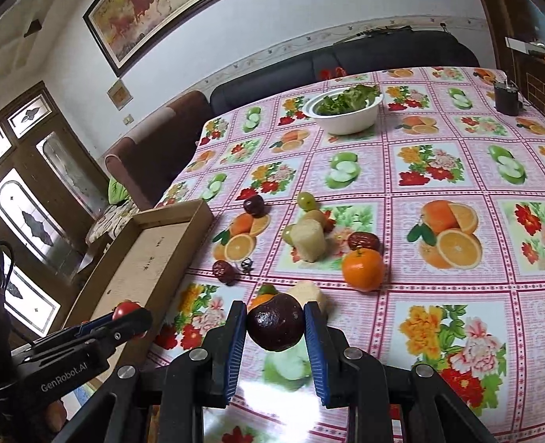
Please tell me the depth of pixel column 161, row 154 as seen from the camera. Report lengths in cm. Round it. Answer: It's 144 centimetres away.
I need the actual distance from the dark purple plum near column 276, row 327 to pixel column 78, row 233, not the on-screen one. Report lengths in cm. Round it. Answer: Roughly 339 centimetres in a straight line.
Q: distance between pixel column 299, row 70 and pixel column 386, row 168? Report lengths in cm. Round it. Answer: Roughly 135 centimetres in a straight line.
